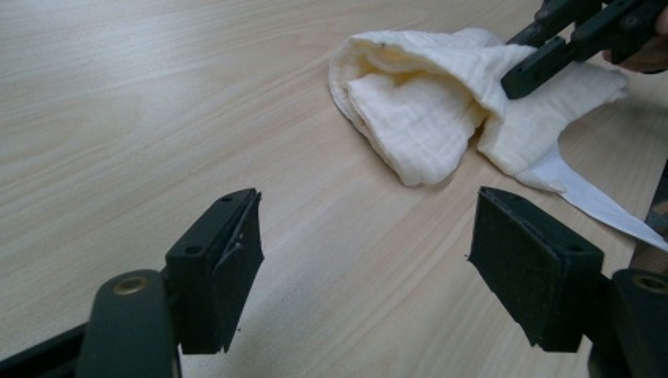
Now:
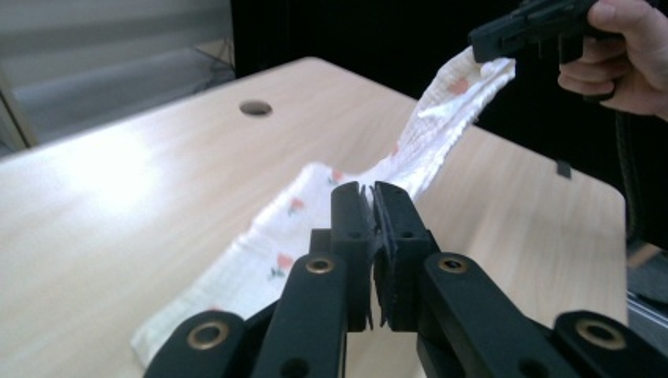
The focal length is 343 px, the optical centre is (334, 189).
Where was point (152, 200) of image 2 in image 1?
out of view
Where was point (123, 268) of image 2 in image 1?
out of view
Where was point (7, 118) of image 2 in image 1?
out of view
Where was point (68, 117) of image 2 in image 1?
out of view
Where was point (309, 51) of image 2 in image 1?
out of view
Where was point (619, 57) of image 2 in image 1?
out of view
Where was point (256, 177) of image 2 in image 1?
out of view
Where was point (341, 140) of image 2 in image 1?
out of view
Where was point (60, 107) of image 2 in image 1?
out of view
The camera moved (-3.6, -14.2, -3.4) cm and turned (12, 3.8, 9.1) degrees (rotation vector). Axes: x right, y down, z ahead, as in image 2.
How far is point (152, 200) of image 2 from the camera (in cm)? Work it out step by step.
Same point in image 1: out of view, so can't triangulate
Depth ≈ 35.1 cm
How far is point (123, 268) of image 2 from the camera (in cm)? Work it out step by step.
Same point in image 1: out of view, so can't triangulate
Depth ≈ 29.0 cm
